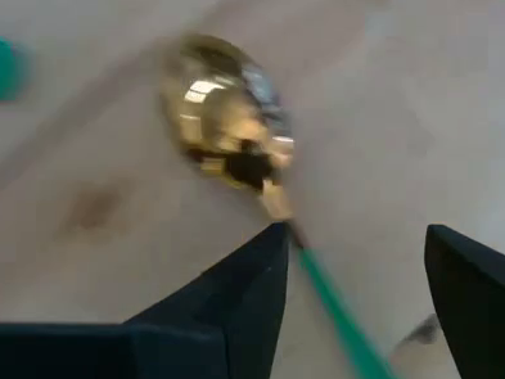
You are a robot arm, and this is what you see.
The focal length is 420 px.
the gold spoon at x=229, y=114 horizontal side vs hand: left
vertical aim offset for the handle at x=329, y=299, gripper frame: down: 3 cm
fingers to the handle at x=329, y=299 forward along the gripper's axis: 2 cm
